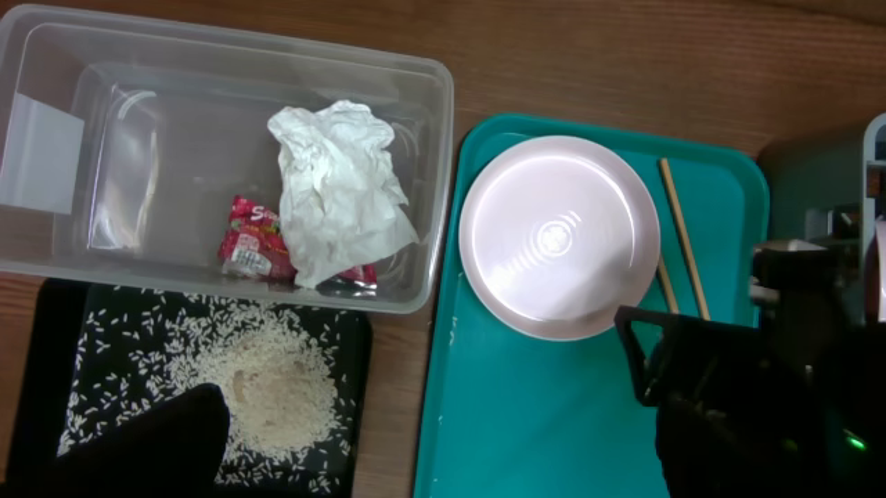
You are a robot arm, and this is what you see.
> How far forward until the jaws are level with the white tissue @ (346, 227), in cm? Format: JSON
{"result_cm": 27.5}
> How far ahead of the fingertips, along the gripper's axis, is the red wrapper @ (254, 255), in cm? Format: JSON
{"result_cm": 26.5}
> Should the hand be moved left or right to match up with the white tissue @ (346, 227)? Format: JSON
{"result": "left"}
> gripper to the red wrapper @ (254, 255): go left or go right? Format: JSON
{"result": "left"}
